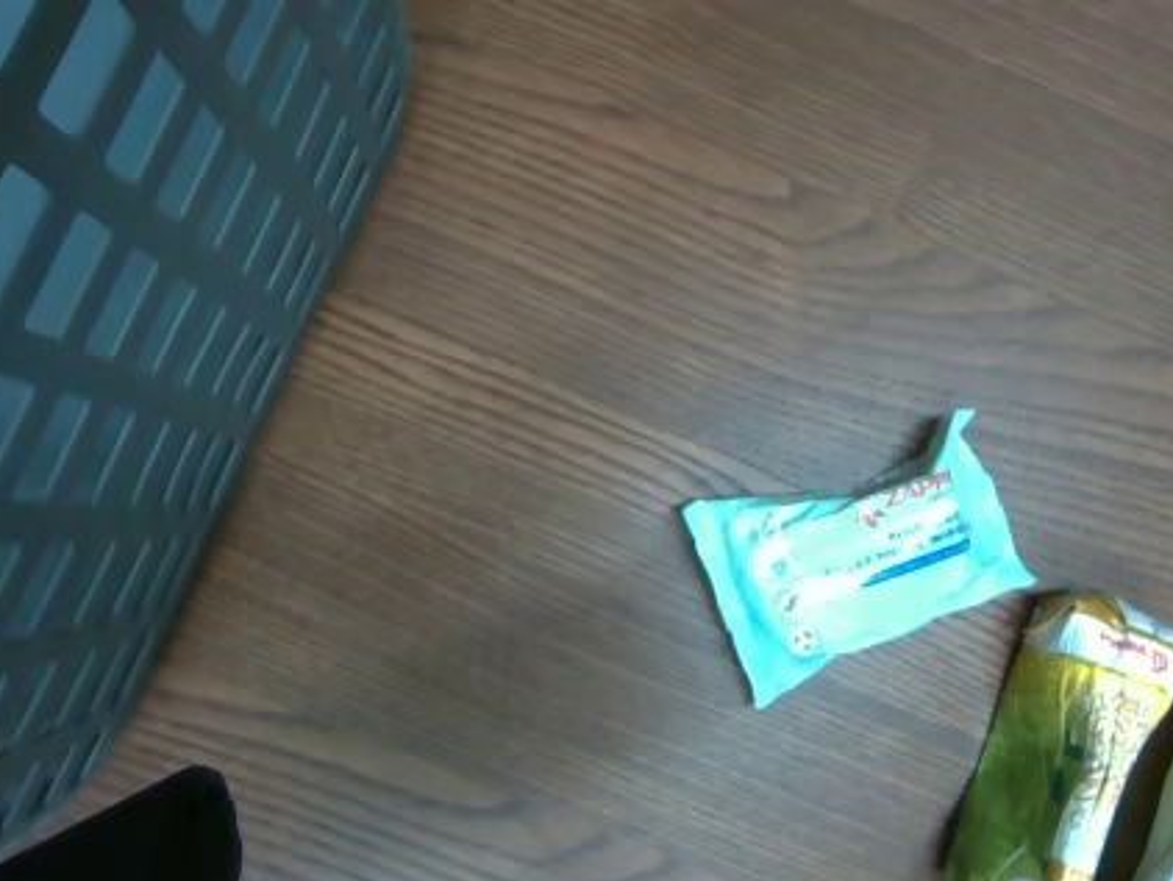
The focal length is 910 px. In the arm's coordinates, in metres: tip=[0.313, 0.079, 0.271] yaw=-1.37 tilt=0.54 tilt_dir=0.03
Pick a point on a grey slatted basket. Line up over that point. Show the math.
Grey slatted basket: at (95, 165)
Where the gripper would land: (623, 639)
Error right in the image ≈ -0.111 m
Error up in the image ≈ 0.106 m
Image right, in the arm's axes = (cos(yaw), sin(yaw)) = (cos(-1.37), sin(-1.37)) = (0.199, -0.980)
Image up, in the arm's axes = (-sin(yaw), cos(yaw)) = (0.980, 0.199)
Move = error right × image right + error up × image up = -0.111 × (0.199, -0.980) + 0.106 × (0.980, 0.199) = (0.082, 0.130) m
Target = tip + move = (0.313, 0.079) + (0.082, 0.130) = (0.395, 0.209) m
Length of the move = √(0.082² + 0.130²) = 0.154 m
Lined up already (within 0.02 m)? 0.154 ≥ 0.02, so no
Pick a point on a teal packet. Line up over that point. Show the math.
Teal packet: at (838, 571)
Where the gripper would land: (623, 639)
Error right in the image ≈ 0.081 m
Error up in the image ≈ 0.028 m
Image right, in the arm's axes = (cos(yaw), sin(yaw)) = (cos(-1.37), sin(-1.37)) = (0.199, -0.980)
Image up, in the arm's axes = (-sin(yaw), cos(yaw)) = (0.980, 0.199)
Move = error right × image right + error up × image up = 0.081 × (0.199, -0.980) + 0.028 × (0.980, 0.199) = (0.044, -0.074) m
Target = tip + move = (0.313, 0.079) + (0.044, -0.074) = (0.357, 0.005) m
Length of the move = √(0.044² + (-0.074)²) = 0.086 m
Lined up already (within 0.02 m)? 0.086 ≥ 0.02, so no
